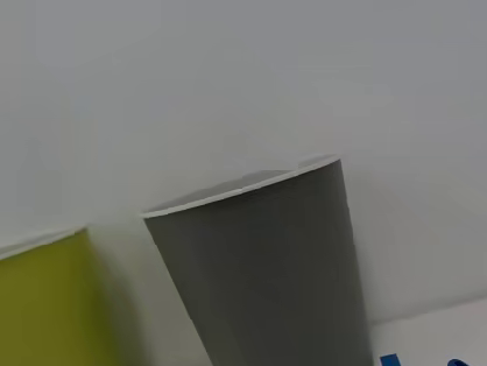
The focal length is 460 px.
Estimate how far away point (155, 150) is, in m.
0.541
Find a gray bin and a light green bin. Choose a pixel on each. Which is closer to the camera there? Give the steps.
Gray bin: pixel (266, 294), depth ≈ 38.1 cm
Light green bin: pixel (53, 326), depth ≈ 44.1 cm
Comparison: 38.1 < 44.1
Closer: gray bin
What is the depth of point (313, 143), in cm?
53.5
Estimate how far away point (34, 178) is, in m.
0.553
